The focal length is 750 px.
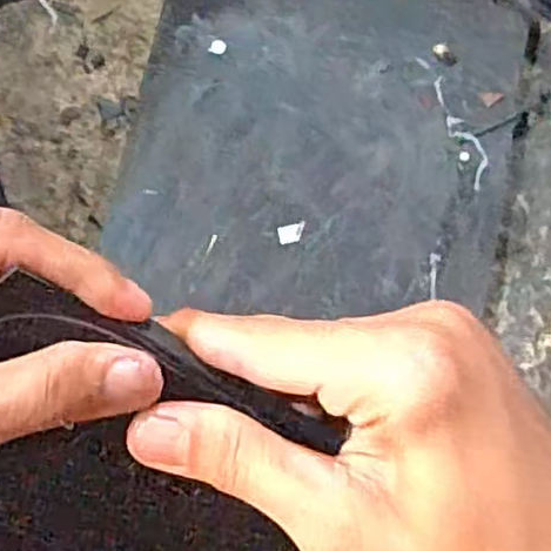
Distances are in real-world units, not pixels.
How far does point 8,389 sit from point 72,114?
1.364 ft

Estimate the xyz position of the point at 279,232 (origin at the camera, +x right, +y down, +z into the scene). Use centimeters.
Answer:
(0.2, -3.4, 56.5)

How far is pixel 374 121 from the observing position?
58.2cm

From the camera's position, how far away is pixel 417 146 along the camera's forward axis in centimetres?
58.2

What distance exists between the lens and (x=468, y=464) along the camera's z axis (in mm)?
187

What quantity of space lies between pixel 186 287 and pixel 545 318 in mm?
270

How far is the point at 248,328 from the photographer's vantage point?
0.215 metres

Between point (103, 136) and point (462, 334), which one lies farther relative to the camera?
point (103, 136)

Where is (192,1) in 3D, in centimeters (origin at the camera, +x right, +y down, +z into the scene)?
(-6.6, -21.8, 56.6)

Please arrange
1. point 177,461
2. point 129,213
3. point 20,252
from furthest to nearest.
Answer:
point 129,213, point 177,461, point 20,252

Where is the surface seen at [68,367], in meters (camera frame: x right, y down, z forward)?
(-0.054, 0.023, 0.196)

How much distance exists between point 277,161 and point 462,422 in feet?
1.338

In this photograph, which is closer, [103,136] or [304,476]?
[304,476]

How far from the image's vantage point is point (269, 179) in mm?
572

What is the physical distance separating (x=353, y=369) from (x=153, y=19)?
0.460 meters

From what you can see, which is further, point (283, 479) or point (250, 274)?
point (250, 274)

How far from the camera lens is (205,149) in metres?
0.567

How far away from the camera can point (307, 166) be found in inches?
22.67

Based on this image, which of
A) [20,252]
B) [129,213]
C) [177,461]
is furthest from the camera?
[129,213]

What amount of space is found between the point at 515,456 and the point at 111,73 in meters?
0.469

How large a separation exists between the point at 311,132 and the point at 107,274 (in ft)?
1.305

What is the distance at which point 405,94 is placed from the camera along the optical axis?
1.919 feet

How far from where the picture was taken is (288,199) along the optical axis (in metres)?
0.572
